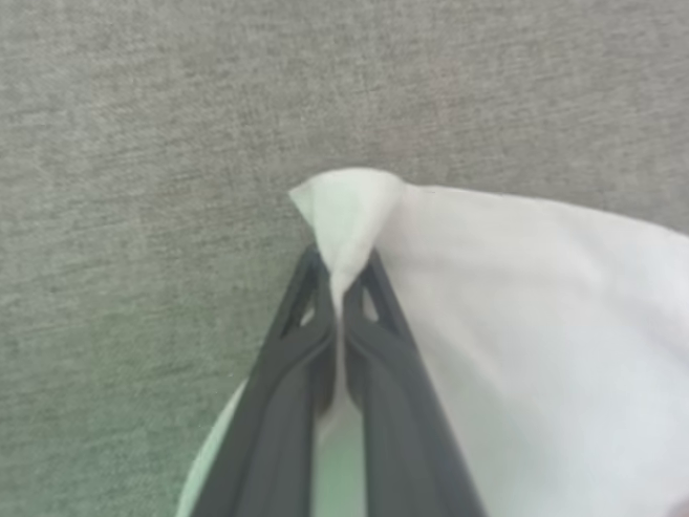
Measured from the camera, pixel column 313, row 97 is 118 mm away.
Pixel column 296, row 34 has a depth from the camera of 119 mm.
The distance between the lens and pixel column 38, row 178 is 114 mm.
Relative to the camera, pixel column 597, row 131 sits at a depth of 124 mm.
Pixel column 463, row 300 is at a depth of 116 mm.
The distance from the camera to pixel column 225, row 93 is 117 mm.
